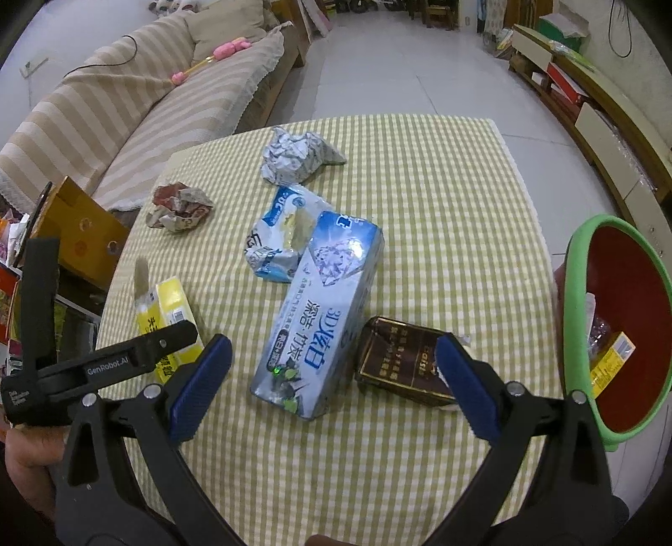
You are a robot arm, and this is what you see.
[request] Which sits closer to the camera, the checked tabletop at (441, 219) or the spot at (239, 399), in this frame? Use a full sentence.
[reply] In this photo, of the checked tabletop at (441, 219) and the spot at (239, 399), the one closer to the camera is the spot at (239, 399).
[request] What's the camera's distance to the sofa at (139, 105)? [m] Use a full sentence.
[reply] The photo places the sofa at (139, 105) at a depth of 0.734 m.
[request] How distant is the spot at (239, 399) from the blue-and-white carton at (328, 311)? [m] Use a full sentence.
[reply] The real-world distance between the blue-and-white carton at (328, 311) and the spot at (239, 399) is approximately 0.112 m.
[request] Where along the depth axis is the yellow box at (168, 311), counting from the camera? [m] Use a full sentence.
[reply] The camera is separated from the yellow box at (168, 311) by 0.186 m.
[request] Check which of the blue-and-white carton at (328, 311) and the spot at (507, 98) is farther from the camera. Use a full sentence.
[reply] When the blue-and-white carton at (328, 311) and the spot at (507, 98) are compared by camera distance, the farther is the spot at (507, 98).
[request] Checking: how far is the spot at (487, 192) from my camera right now? [m] Use a full sentence.
[reply] The distance between the lens and the spot at (487, 192) is 0.226 m.
[request] Which is nearer to the camera, would you say: the spot at (447, 166) or the spot at (425, 377)? Use a full sentence.
[reply] The nearer to the camera, of the spot at (447, 166) and the spot at (425, 377), is the spot at (425, 377).
[request] Looking at this photo, what's the depth of the spot at (394, 401)? [m] Use a full sentence.
[reply] Measured from the camera, the spot at (394, 401) is 0.165 m away.
